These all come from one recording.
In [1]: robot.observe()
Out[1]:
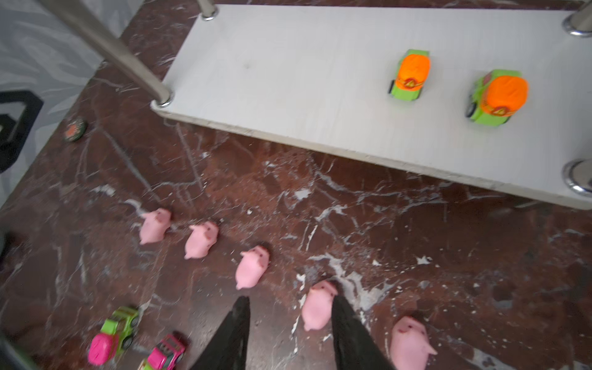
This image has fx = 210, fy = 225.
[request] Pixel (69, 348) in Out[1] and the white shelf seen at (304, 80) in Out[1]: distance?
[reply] approx 0.467 meters
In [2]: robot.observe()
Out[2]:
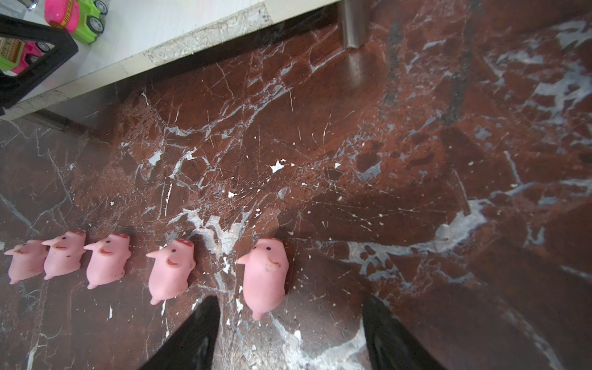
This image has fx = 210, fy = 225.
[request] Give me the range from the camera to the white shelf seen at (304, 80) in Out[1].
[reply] Approximately 0.262 meters.
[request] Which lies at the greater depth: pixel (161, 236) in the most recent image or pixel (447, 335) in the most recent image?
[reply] Farther: pixel (161, 236) in the most recent image
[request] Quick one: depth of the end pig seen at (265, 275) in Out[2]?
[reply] Estimated at 0.141 meters.
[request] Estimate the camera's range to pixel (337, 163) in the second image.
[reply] I'd say 0.164 meters.
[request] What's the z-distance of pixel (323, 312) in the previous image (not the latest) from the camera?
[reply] Somewhere near 0.217 meters.
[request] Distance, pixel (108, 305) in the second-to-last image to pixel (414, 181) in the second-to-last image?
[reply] The distance is about 0.446 meters.
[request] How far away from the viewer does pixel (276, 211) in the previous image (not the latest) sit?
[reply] 0.287 meters, roughly.
